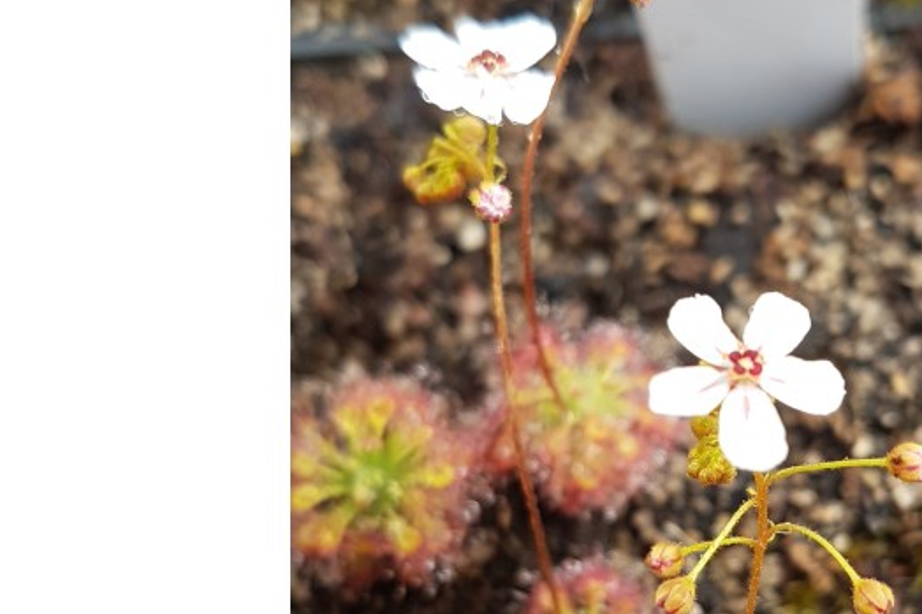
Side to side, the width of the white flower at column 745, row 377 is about 1.0 cm.
